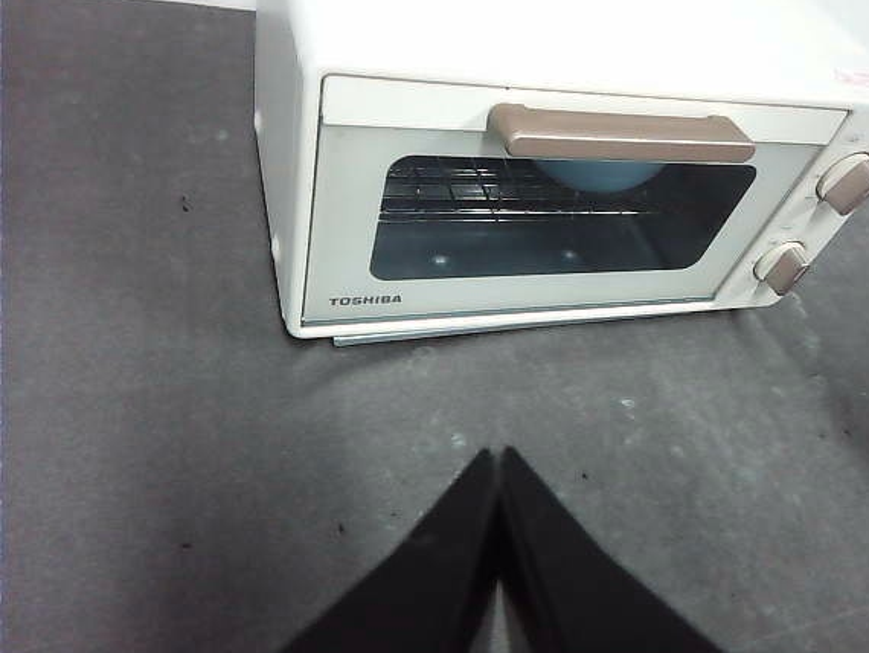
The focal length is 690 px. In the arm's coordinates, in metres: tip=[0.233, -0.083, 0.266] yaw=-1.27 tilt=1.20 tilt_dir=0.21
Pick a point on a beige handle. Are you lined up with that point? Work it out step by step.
Beige handle: pixel (534, 131)
Going straight down, the gripper lands: below the image
Gap right in the image ≈ 0.024 m
Gap up in the image ≈ 0.203 m
Image right, in the arm's axes = (cos(yaw), sin(yaw)) = (cos(-1.27), sin(-1.27)) = (0.296, -0.955)
Image up, in the arm's axes = (-sin(yaw), cos(yaw)) = (0.955, 0.296)
Move = gap right × image right + gap up × image up = 0.024 × (0.296, -0.955) + 0.203 × (0.955, 0.296) = (0.201, 0.037) m
New position = tip + move = (0.233, -0.083) + (0.201, 0.037) = (0.434, -0.046) m
Distance to move = √(0.201² + 0.037²) = 0.204 m
Lined up (within 0.02 m)? 0.204 ≥ 0.02, so no
